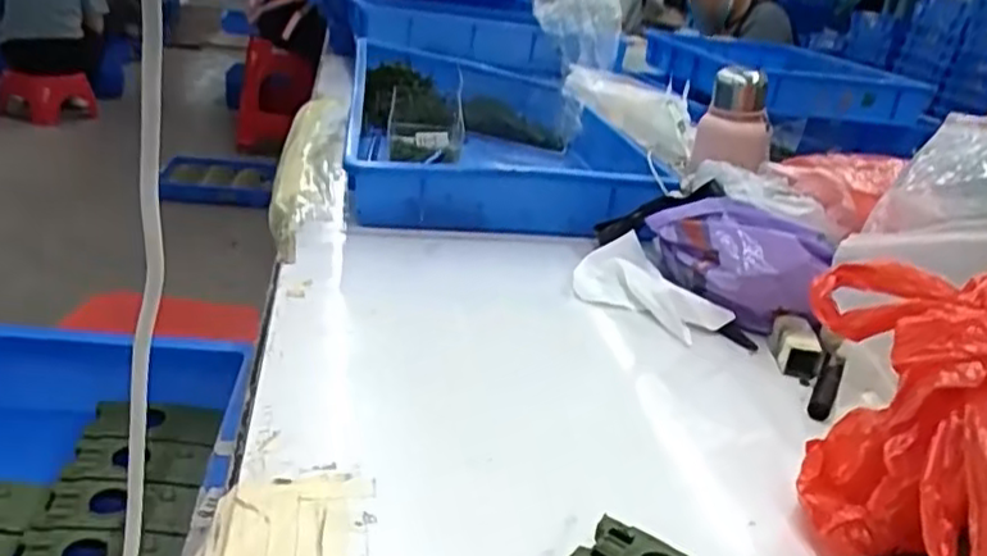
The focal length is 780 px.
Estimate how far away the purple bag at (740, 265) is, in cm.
69.9
